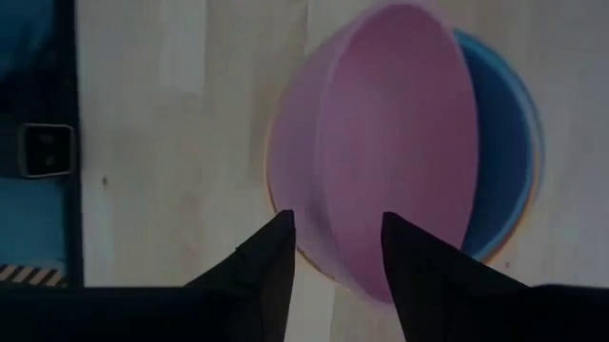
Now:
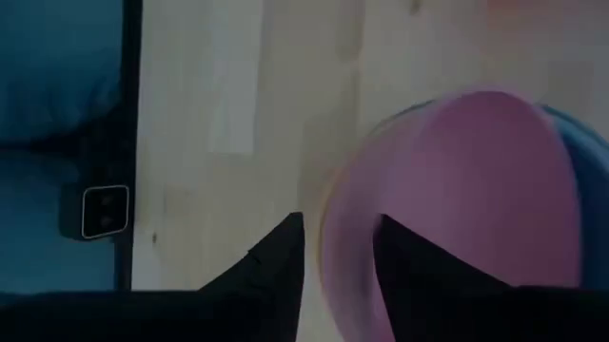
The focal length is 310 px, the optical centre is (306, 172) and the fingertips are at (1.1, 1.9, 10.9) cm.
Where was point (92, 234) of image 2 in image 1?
[35, 173]
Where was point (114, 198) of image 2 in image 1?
[56, 136]
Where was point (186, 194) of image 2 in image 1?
[136, 135]
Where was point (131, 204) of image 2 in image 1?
[76, 147]
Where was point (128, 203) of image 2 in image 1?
[73, 145]
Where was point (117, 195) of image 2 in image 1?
[59, 134]
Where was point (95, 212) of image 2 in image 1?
[37, 151]
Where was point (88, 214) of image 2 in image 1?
[29, 152]
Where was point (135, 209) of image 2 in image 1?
[81, 152]
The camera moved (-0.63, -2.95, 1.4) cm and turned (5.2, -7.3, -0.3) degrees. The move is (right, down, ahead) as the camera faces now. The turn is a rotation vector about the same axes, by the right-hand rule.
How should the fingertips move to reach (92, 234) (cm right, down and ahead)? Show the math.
In image 1: (35, 173)
Lens distortion: small
Corrected for the turn = (35, 173) rotated by (-5.2, 7.3, 0.3) degrees = (97, 199)
Disparity in y = 199 − 234 = -35 px
Pixels from centre = 199 − 172 = 27 px
Depth = (focal length × move down − pixels from centre × move ahead) / disparity = (310 × (-2.95) − 27 × 1.4) / (-35) = (-914.5 − 37.8) / (-35) = -952.3 / (-35) = 27.2 cm
Right of the camera ≈ -19.0 cm
Down from the camera ≈ 5.5 cm
Offset = (right, down, depth) − fingertips = (-19.0, 5.5, 27.2) − (1.1, 1.9, 10.9) = (-20.1, 3.6, 16.3) cm
Between the fingers? no
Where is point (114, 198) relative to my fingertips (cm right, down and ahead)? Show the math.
In image 1: (56, 136)
Lens distortion: small
Corrected for the turn = (56, 136) rotated by (-5.2, 7.3, 0.3) degrees = (117, 165)
Disparity in y = 165 − 198 = -33 px
Pixels from centre = 165 − 172 = -7 px
Depth = (focal length × move down − pixels from centre × move ahead) / disparity = (310 × (-2.95) − (-7) × 1.4) / (-33) = (-914.5 − (-9.8)) / (-33) = -904.7 / (-33) = 27.4 cm
Right of the camera = (x − centre x) × depth / focal length = (114 − 306) × 27.4 / 310 = -17.0 cm
Down from the camera = (y − centre y) × depth / focal length = (198 − 172) × 27.4 / 310 = 2.3 cm
Offset = (right, down, depth) − fingertips = (-17.0, 2.3, 27.4) − (1.1, 1.9, 10.9) = (-18.1, 0.4, 16.5) cm
Between the fingers? no
